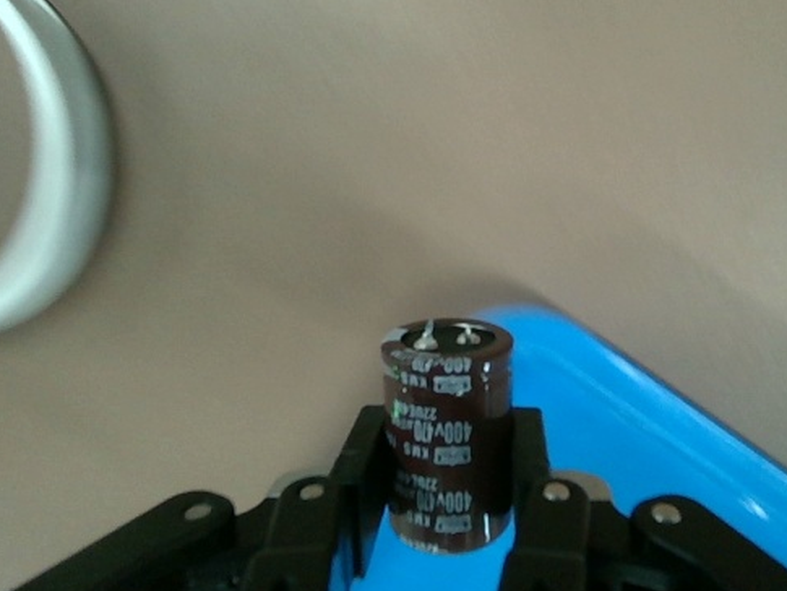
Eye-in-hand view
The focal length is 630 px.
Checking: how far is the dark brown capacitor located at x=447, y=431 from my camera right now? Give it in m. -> 0.133 m.
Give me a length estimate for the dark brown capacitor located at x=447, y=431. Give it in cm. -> 5.2 cm.
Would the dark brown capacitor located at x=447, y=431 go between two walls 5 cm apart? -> Yes.
